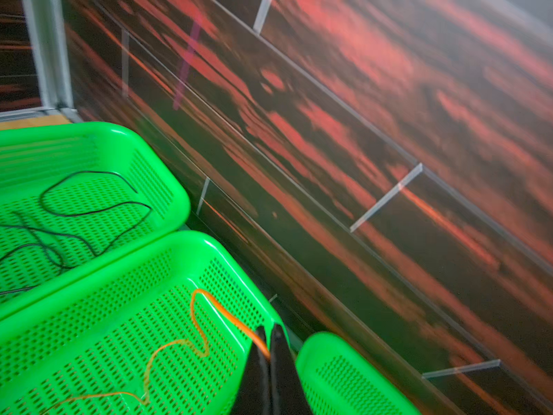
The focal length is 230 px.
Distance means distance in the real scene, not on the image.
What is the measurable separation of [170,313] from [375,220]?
13.75 inches

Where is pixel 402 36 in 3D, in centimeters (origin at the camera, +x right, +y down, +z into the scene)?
(10.9, -14.0, 20.6)

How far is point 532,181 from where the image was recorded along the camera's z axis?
0.208 metres

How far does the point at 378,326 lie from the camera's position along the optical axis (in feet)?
1.199

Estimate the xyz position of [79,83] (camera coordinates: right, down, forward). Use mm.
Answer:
(-450, -264, 505)

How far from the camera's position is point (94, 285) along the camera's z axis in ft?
0.933

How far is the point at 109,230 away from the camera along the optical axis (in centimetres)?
41.5

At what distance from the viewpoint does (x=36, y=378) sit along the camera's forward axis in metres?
0.275

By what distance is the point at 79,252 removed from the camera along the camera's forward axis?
1.224ft

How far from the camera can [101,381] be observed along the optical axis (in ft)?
0.984

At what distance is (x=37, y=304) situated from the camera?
0.247 meters

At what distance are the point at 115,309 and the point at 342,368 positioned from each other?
0.378 metres

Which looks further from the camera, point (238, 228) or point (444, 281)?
point (238, 228)

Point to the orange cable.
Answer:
(233, 319)

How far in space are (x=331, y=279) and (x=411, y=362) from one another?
6.50 inches

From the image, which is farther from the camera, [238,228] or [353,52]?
[238,228]

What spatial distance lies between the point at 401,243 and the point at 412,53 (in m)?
0.189

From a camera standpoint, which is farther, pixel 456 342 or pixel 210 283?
pixel 210 283
